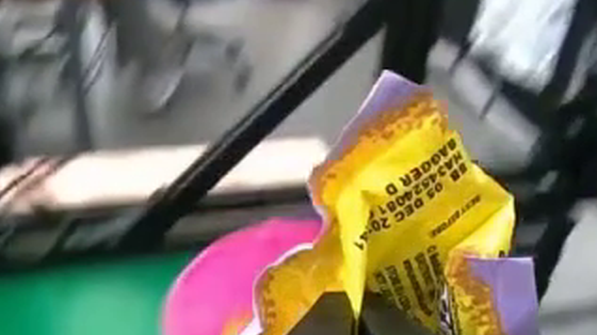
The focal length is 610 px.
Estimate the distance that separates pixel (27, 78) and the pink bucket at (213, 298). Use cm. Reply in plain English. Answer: My estimate is 254.8 centimeters.
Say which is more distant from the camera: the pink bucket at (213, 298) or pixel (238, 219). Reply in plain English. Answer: Pixel (238, 219) is further away.
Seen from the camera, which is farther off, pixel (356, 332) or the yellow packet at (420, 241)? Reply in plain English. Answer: The yellow packet at (420, 241) is further away.
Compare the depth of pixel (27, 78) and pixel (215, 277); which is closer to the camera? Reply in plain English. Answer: Pixel (215, 277) is closest.
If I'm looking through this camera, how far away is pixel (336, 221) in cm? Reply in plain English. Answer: Pixel (336, 221) sits about 11.5 centimeters away.
